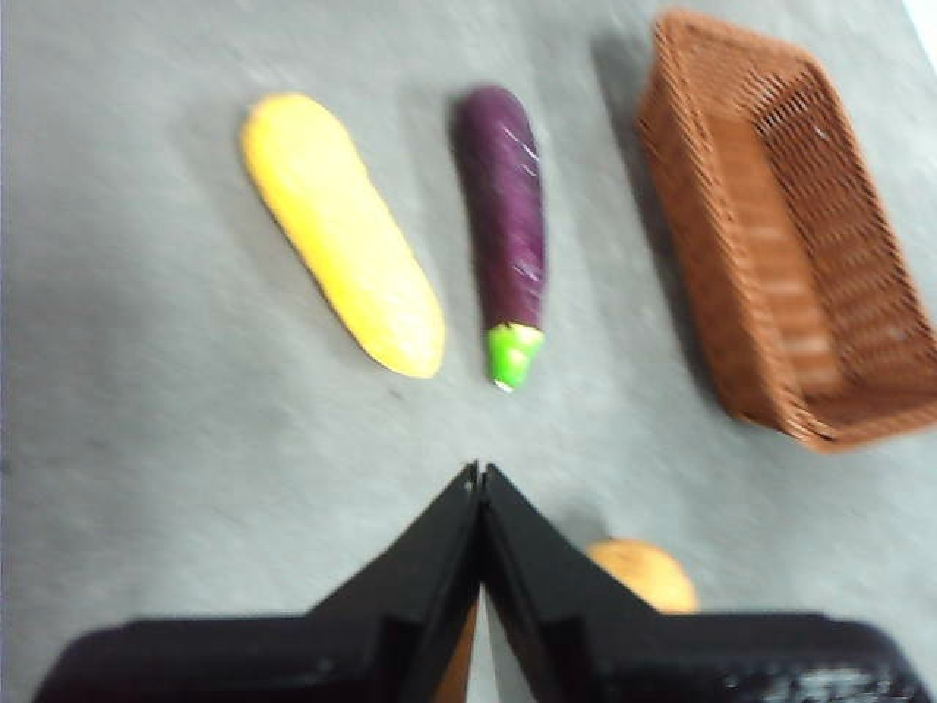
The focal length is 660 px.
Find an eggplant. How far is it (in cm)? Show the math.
Position in the image: (495, 150)
Edge pixels: (486, 86), (530, 364)
Apparent size = sqrt((530 - 486)^2 + (364 - 86)^2) = 281 px
Real size: about 15.2 cm
Depth = focal length * real size / apparent size = 660 * 15.2 / 281 = 35.7 cm
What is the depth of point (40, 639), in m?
0.209
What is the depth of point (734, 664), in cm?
5.2
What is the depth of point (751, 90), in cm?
48.1
